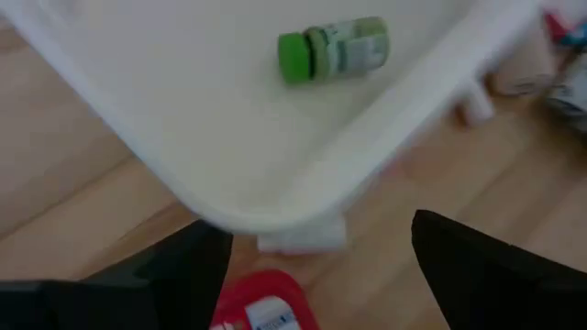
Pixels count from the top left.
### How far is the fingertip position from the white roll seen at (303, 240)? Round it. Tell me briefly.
Roughly 15 cm.

